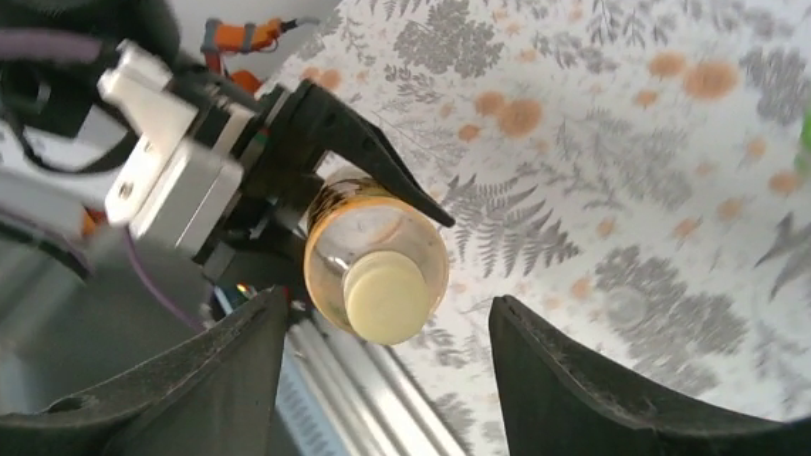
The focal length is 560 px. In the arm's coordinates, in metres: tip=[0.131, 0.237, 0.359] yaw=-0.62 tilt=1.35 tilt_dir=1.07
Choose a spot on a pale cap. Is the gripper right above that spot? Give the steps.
Pale cap: at (382, 293)
Going straight down, the gripper lands at: (610, 435)
Gap right in the picture: about -0.021 m
Gap up in the picture: about 0.017 m
Picture right, in the arm's axes = (cos(yaw), sin(yaw)) = (cos(-0.62), sin(-0.62)) = (0.814, -0.581)
Picture up, in the arm's axes = (-sin(yaw), cos(yaw)) = (0.581, 0.814)
Move = gap right * picture right + gap up * picture up = -0.021 * (0.814, -0.581) + 0.017 * (0.581, 0.814) = (-0.007, 0.026) m
Goal = tip + move = (0.131, 0.237) + (-0.007, 0.026) = (0.124, 0.263) m
Length of the move = sqrt((-0.007)^2 + 0.026^2) = 0.027 m
Lined up (within 0.02 m)? 0.027 >= 0.02, so no
